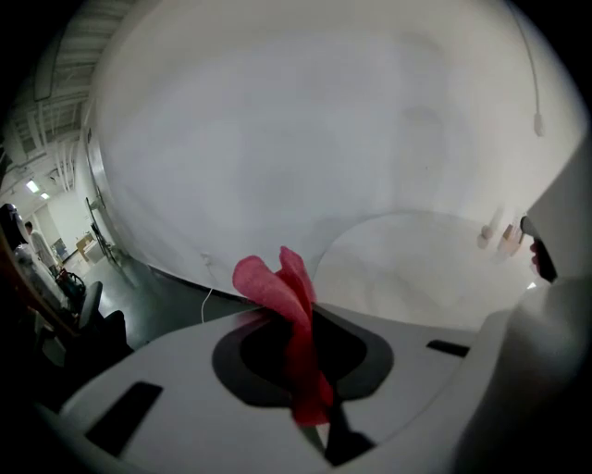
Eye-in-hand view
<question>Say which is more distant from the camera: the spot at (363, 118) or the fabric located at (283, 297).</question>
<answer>spot at (363, 118)</answer>
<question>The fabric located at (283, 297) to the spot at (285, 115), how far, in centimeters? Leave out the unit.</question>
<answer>43.2</answer>
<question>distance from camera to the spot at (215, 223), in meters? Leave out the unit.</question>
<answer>0.544</answer>
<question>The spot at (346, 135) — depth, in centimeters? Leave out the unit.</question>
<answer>31.4</answer>
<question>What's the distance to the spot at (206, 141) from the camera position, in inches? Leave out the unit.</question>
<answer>14.4</answer>
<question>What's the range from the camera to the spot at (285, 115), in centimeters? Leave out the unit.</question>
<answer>30.6</answer>
